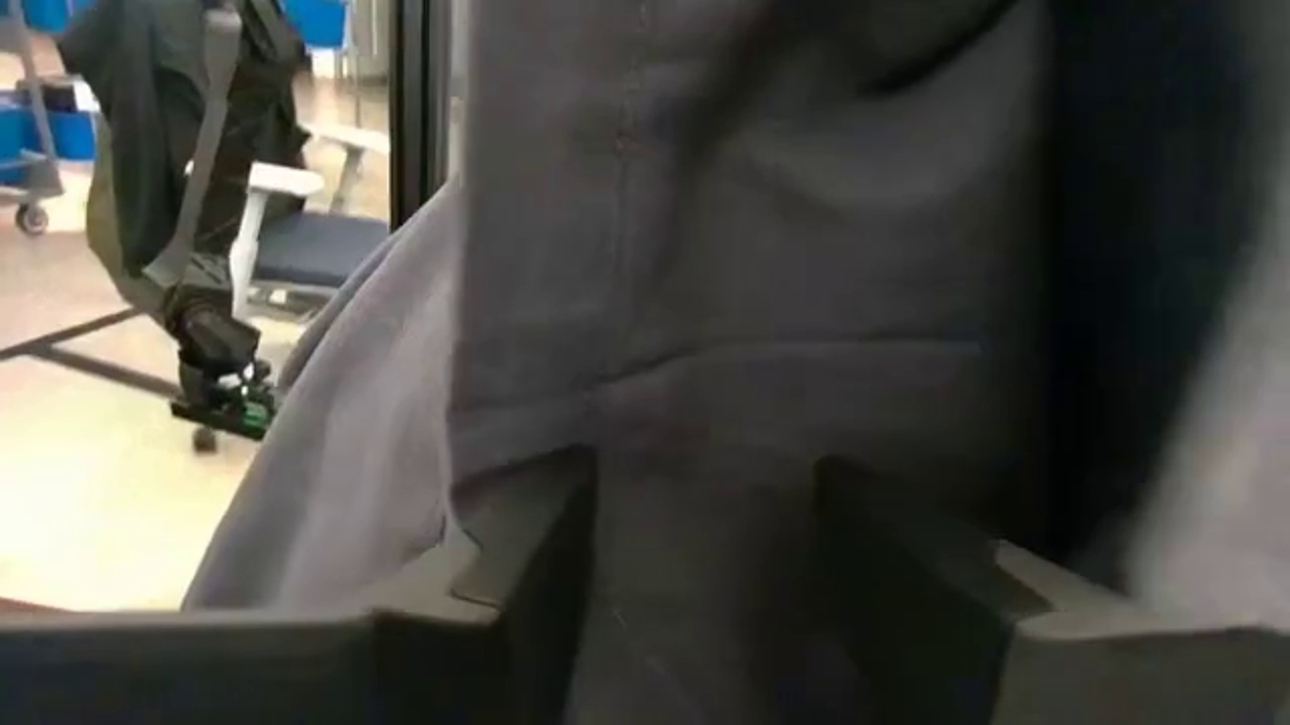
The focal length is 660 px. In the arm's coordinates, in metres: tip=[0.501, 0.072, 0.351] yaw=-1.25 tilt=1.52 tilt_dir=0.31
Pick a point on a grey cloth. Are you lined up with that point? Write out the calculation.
Grey cloth: pixel (686, 303)
Going straight down, the gripper lands at: (711, 477)
Offset right in the picture: about -0.009 m
Offset up in the picture: about 0.002 m
Picture right, in the arm's axes = (cos(yaw), sin(yaw)) = (cos(-1.25), sin(-1.25)) = (0.315, -0.949)
Picture up, in the arm's axes = (-sin(yaw), cos(yaw)) = (0.949, 0.315)
Move = offset right * picture right + offset up * picture up = -0.009 * (0.315, -0.949) + 0.002 * (0.949, 0.315) = (-0.001, 0.009) m
Target = tip + move = (0.501, 0.072) + (-0.001, 0.009) = (0.500, 0.081) m
Length of the move = sqrt((-0.001)^2 + 0.009^2) = 0.009 m
Lined up (within 0.02 m)? 0.009 < 0.02, so yes
